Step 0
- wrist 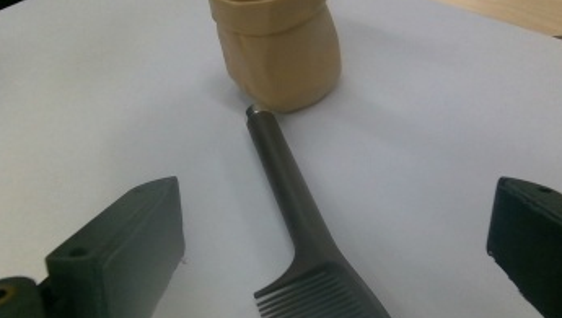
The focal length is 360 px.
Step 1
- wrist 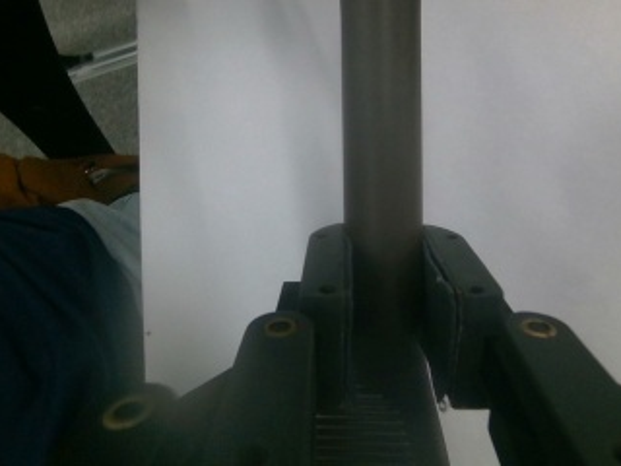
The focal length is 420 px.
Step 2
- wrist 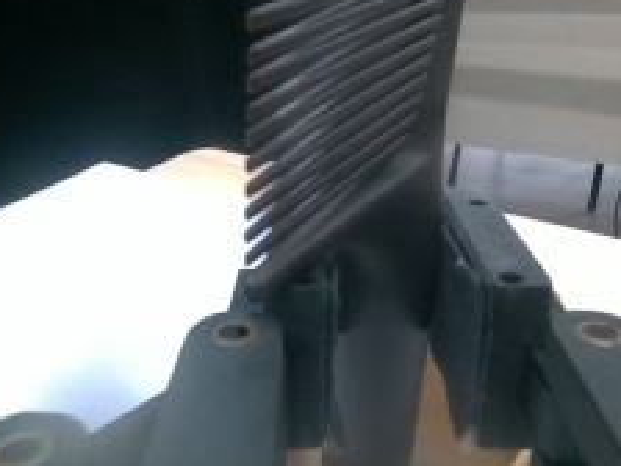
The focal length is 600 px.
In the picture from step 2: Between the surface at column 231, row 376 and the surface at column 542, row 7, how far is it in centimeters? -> 137.5 centimeters
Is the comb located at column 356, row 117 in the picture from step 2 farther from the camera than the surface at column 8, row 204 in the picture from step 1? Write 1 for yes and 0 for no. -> 0
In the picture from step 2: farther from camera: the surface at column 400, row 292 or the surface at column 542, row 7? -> the surface at column 542, row 7
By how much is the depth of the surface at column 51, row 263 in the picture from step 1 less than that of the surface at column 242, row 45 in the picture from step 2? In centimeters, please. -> 104.5 centimeters
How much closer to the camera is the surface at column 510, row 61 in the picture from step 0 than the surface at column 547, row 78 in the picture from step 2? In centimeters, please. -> 107.3 centimeters
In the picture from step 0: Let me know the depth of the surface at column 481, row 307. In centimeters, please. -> 14.3 centimeters
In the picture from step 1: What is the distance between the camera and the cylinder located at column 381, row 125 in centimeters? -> 7.8 centimeters
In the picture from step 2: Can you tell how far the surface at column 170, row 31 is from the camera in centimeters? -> 145.8 centimeters
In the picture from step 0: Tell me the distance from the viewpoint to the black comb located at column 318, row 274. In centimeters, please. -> 16.3 centimeters
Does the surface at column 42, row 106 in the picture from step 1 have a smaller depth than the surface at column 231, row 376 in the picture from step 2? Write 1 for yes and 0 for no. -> 0
